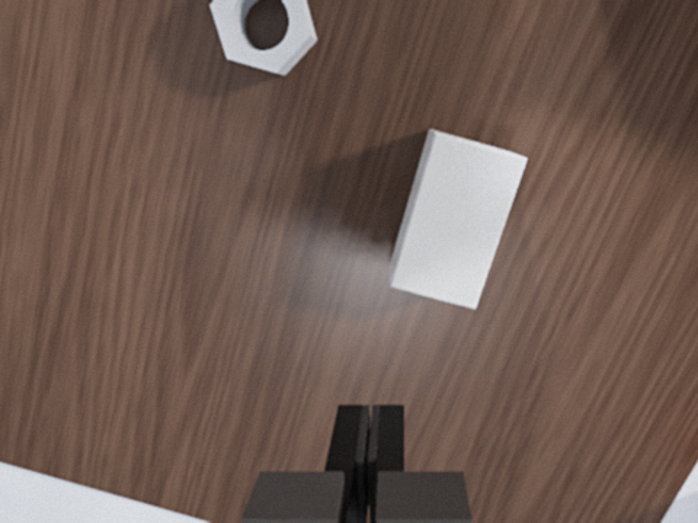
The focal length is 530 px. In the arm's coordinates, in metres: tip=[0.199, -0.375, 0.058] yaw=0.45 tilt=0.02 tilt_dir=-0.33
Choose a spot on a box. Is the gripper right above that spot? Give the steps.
Box: pixel (454, 218)
Going straight down, the gripper lands at: (380, 293)
Gap right in the picture ~ 0.029 m
Gap up in the picture ~ 0.040 m
Picture right, in the arm's axes = (cos(yaw), sin(yaw)) = (cos(0.45), sin(0.45)) = (0.900, 0.435)
Picture up, in the arm's axes = (-sin(yaw), cos(yaw)) = (-0.435, 0.900)
Move = gap right * picture right + gap up * picture up = 0.029 * (0.900, 0.435) + 0.040 * (-0.435, 0.900) = (0.009, 0.049) m
New position = tip + move = (0.199, -0.375) + (0.009, 0.049) = (0.208, -0.326) m
Distance to move = sqrt(0.009**2 + 0.049**2) = 0.050 m
Lined up (within 0.02 m)? 0.050 >= 0.02, so no
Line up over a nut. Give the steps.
Nut: pixel (272, 60)
Going straight down, the gripper lands at: (380, 293)
Gap right in the picture ~ -0.037 m
Gap up in the picture ~ 0.098 m
Picture right, in the arm's axes = (cos(yaw), sin(yaw)) = (cos(0.45), sin(0.45)) = (0.900, 0.435)
Picture up, in the arm's axes = (-sin(yaw), cos(yaw)) = (-0.435, 0.900)
Move = gap right * picture right + gap up * picture up = -0.037 * (0.900, 0.435) + 0.098 * (-0.435, 0.900) = (-0.076, 0.072) m
New position = tip + move = (0.199, -0.375) + (-0.076, 0.072) = (0.123, -0.303) m
Distance to move = sqrt((-0.076)**2 + 0.072**2) = 0.105 m
Lined up to begin with (within 0.02 m)? 0.105 >= 0.02, so no
